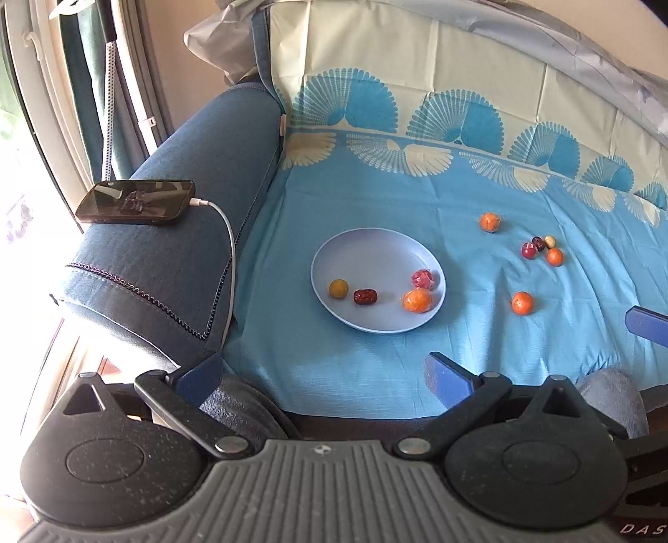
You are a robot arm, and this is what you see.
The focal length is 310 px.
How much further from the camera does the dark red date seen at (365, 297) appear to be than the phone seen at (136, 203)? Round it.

4 inches

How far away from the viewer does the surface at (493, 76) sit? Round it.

22 inches

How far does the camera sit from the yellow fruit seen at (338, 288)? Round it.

16 inches

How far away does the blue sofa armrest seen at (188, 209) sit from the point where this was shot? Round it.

13 inches

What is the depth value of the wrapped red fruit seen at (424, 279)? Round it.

17 inches

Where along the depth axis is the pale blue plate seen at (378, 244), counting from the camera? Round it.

19 inches

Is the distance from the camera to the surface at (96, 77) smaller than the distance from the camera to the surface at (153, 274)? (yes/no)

no

